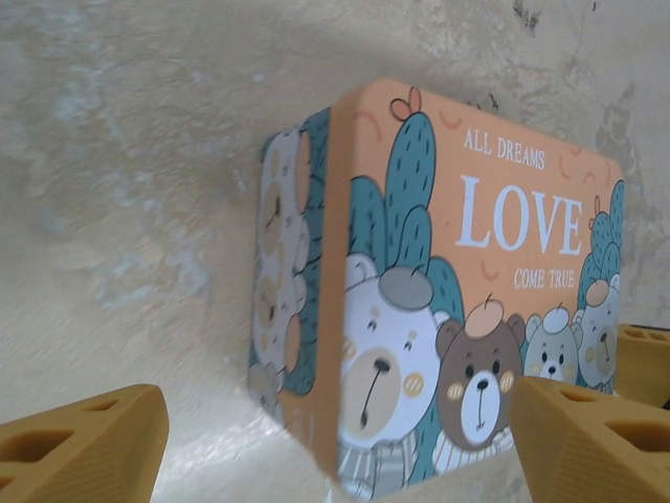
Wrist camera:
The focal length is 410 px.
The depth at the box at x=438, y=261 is 138 millimeters.
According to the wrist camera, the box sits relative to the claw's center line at 8 millimeters up.
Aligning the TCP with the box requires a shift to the right.
